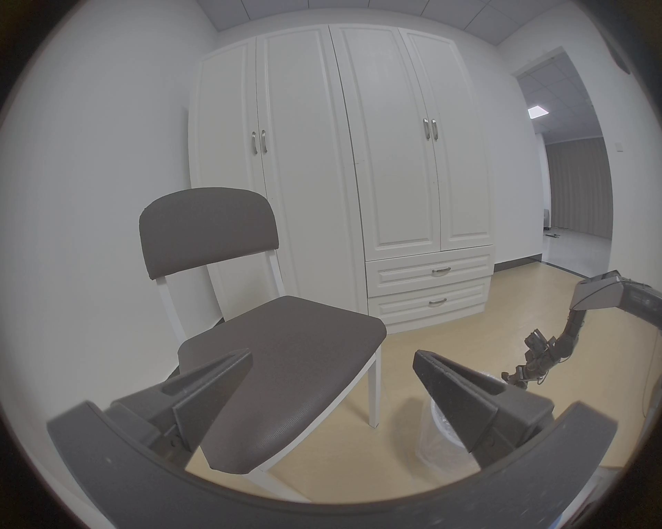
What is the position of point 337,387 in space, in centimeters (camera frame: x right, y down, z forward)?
(0.9, 17.7, 22.9)

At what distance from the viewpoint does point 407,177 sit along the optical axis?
722 millimetres

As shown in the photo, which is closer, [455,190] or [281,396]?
[281,396]

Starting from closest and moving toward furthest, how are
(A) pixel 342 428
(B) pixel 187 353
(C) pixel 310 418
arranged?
(C) pixel 310 418
(B) pixel 187 353
(A) pixel 342 428

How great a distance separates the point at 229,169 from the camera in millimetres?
691

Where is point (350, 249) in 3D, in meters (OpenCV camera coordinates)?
(0.091, -0.075, 0.805)

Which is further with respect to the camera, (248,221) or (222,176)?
(222,176)

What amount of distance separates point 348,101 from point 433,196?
590 mm

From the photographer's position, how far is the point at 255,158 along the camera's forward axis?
0.684 metres

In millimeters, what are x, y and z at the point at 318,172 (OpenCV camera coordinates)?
(-52, -399, 713)

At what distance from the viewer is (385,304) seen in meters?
0.884

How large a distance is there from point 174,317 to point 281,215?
1.861ft

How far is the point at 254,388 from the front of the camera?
22.4 cm

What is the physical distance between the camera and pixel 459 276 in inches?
32.94

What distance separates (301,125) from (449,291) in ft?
3.641

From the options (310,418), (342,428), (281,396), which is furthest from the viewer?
(342,428)

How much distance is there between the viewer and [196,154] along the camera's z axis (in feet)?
2.165

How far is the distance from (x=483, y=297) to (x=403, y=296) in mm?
569

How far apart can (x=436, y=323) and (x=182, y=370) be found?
1156mm

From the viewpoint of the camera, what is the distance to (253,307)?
0.868m

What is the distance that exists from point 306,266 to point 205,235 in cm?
48.3

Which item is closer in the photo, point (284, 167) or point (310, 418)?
point (310, 418)

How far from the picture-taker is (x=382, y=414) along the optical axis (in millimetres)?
506
